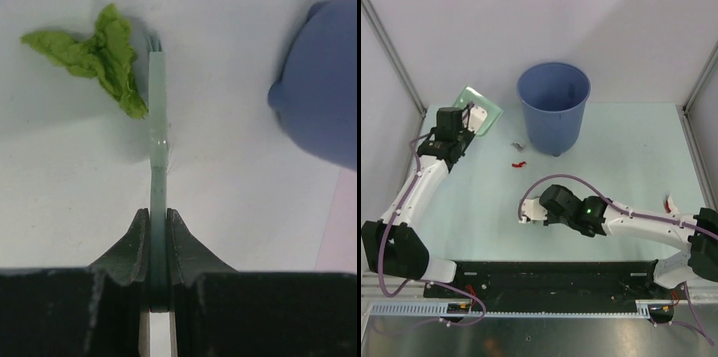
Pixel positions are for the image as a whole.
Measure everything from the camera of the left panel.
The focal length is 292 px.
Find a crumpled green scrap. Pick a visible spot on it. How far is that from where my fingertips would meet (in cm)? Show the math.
Where the fingertips would meet: pixel (159, 213), depth ≈ 14.9 cm
Crumpled green scrap: pixel (95, 52), depth ≈ 21.5 cm
Ahead = object depth − fingertip depth = 21.5 − 14.9 = 6.6 cm
Right of the fingertips ≈ -4.8 cm
Down from the fingertips ≈ -11.2 cm
Total distance = √(ahead² + right² + down²) = √(6.6² + (-4.8)² + (-11.2)²) = 13.9 cm
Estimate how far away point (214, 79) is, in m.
0.31
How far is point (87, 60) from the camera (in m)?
0.21
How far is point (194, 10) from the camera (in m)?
0.26
